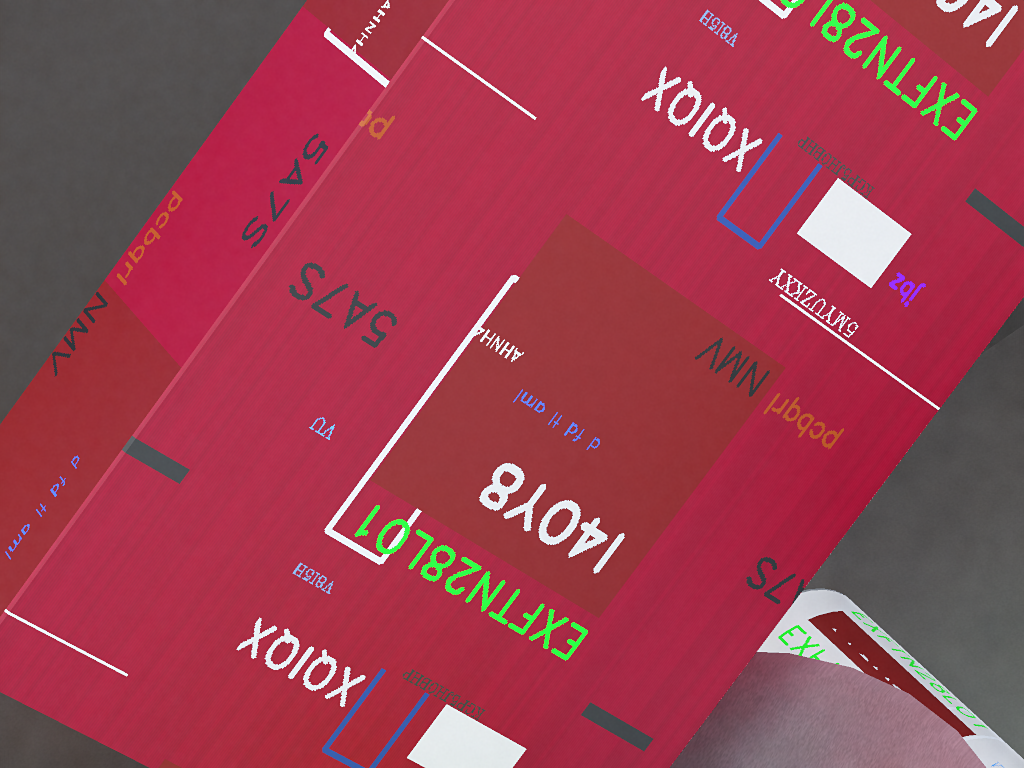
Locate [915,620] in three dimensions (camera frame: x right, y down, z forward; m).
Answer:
(0.136, 0.080, 1.140)

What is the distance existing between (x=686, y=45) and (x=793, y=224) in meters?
0.062

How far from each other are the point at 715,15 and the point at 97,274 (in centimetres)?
75.1

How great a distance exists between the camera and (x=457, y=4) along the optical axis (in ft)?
2.566

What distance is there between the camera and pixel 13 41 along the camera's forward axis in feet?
4.673

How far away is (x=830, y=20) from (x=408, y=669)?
19.4 cm

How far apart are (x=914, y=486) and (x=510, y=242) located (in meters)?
0.396

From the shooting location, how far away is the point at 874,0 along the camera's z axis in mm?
832

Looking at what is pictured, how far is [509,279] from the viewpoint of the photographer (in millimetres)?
819

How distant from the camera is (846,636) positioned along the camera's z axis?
1053 millimetres

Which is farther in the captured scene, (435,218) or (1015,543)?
(1015,543)

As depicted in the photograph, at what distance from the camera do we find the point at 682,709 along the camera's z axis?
89.9cm

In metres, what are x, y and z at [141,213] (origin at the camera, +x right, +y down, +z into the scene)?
(-0.167, -0.077, 1.524)

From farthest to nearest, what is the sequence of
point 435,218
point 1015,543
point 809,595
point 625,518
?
point 1015,543
point 809,595
point 625,518
point 435,218

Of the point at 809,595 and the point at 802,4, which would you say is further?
the point at 809,595

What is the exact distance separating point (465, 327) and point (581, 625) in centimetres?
9.7

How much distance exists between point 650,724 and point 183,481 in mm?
163

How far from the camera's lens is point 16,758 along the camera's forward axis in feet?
3.387

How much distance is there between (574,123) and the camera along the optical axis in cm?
80.9

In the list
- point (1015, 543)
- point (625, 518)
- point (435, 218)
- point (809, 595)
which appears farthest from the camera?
point (1015, 543)

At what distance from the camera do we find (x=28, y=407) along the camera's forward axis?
0.833 metres

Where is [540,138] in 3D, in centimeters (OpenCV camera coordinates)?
(0.7, -5.9, 80.7)

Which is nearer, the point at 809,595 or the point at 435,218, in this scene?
the point at 435,218
